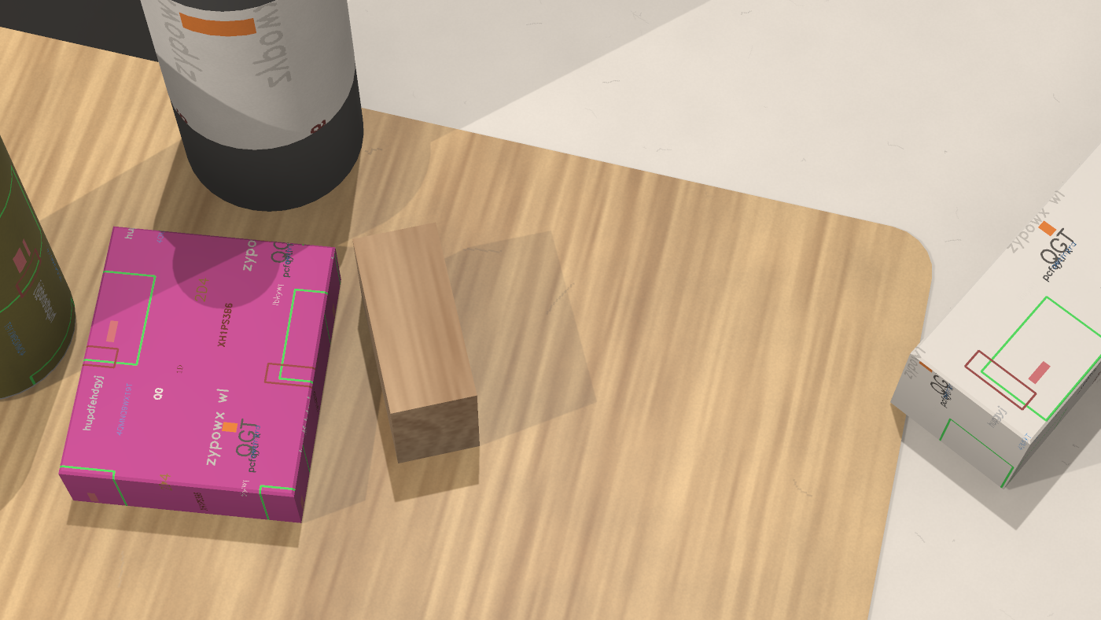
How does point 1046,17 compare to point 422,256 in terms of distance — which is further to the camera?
point 1046,17

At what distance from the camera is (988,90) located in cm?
68.9

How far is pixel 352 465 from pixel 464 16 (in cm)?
17.0

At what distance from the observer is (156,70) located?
2.254ft

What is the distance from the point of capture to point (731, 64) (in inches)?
27.25

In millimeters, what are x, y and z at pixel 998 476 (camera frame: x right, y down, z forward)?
(137, 51, 619)

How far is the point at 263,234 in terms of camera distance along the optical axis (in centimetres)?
66.0

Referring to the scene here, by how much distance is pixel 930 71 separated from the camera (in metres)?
0.69

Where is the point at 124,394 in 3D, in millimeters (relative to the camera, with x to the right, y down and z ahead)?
(-128, 25, 608)

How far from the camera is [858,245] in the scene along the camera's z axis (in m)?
0.66

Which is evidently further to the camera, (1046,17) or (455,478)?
(1046,17)

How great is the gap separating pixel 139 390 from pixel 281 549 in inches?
2.53

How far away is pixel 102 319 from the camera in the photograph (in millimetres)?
619

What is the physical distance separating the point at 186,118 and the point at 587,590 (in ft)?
0.63

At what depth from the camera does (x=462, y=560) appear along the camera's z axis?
61.2 centimetres

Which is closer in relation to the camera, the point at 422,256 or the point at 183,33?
the point at 183,33

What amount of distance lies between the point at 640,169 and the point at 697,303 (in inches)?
2.09
